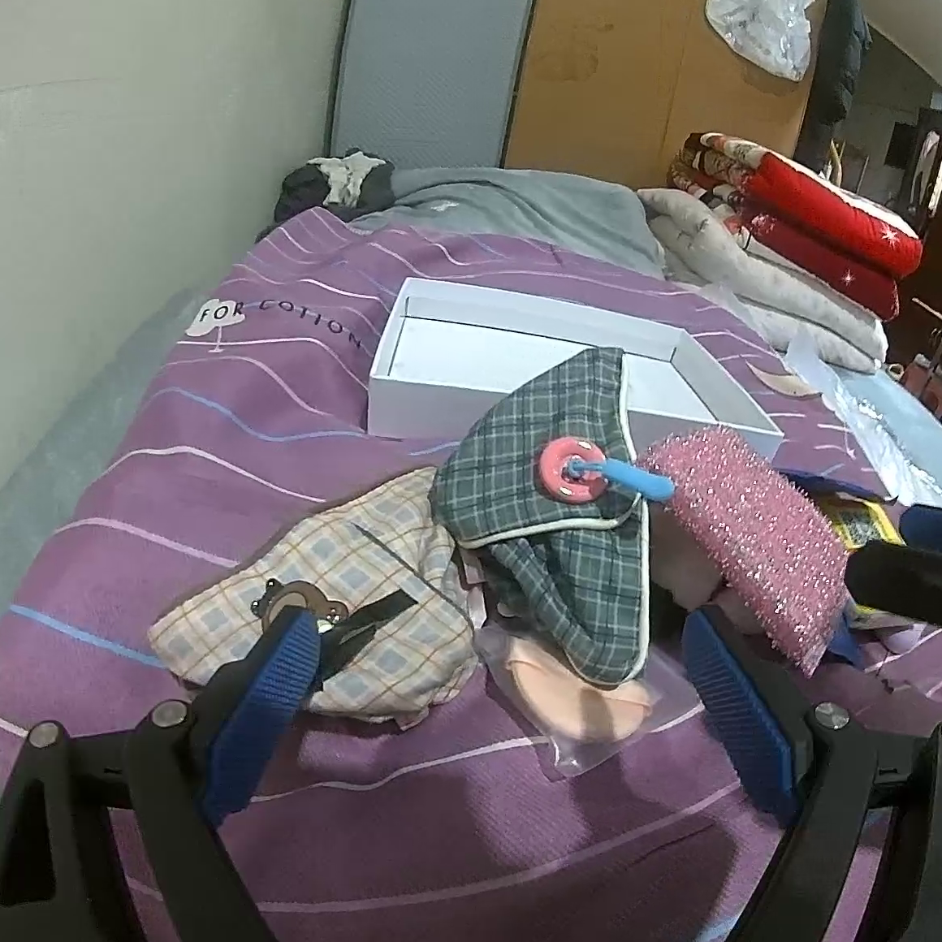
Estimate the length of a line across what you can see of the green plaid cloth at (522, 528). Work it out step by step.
Actual size ~ 6.6 cm
Opposite edges: (455, 538), (644, 511)
Size in pixels = sqrt((644 - 455)**2 + (538 - 511)**2) = 191 px
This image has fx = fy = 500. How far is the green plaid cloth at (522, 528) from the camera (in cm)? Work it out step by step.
Distance from the camera = focal length * actual size / size in pixels = 500 * 6.6 / 191 = 17.3 cm
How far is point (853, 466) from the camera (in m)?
0.362
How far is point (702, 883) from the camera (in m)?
0.097
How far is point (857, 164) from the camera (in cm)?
252.2
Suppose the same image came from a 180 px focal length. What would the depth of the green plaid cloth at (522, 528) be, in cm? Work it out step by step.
Distance from the camera = focal length * actual size / size in pixels = 180 * 6.6 / 191 = 6.2 cm
